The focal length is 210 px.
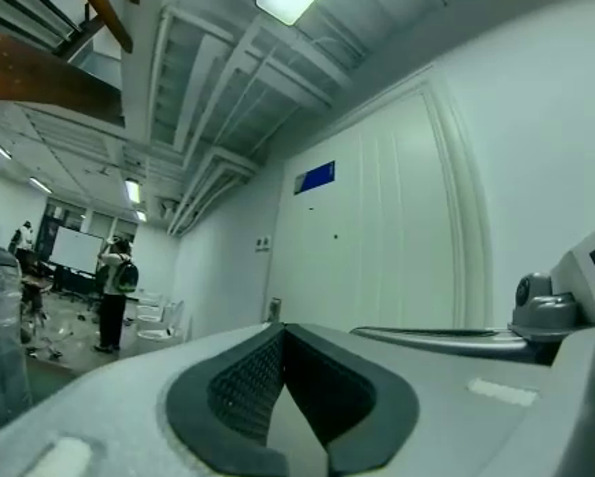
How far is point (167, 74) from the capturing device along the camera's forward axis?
109.9 cm

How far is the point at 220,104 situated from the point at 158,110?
2.179ft

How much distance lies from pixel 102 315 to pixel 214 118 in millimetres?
3082

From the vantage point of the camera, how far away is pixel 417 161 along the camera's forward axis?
639 mm

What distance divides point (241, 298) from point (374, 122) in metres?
1.379

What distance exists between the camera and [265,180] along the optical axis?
1.630 metres

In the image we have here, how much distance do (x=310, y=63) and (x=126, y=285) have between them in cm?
322.6

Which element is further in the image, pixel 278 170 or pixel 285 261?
pixel 278 170

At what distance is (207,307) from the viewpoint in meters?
1.983

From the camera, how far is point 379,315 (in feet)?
2.081

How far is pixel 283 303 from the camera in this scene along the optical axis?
3.231ft

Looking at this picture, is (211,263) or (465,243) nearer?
(465,243)

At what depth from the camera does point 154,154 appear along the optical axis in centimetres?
175.1

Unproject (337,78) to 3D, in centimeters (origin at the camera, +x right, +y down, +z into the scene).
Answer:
(23.0, -84.4, 91.6)

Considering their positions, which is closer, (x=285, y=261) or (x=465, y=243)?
(x=465, y=243)

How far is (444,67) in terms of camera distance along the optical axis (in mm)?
565

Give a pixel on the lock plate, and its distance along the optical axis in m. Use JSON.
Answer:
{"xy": [273, 309], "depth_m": 1.019}

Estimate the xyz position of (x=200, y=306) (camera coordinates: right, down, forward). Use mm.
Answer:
(-1093, 793, 2167)
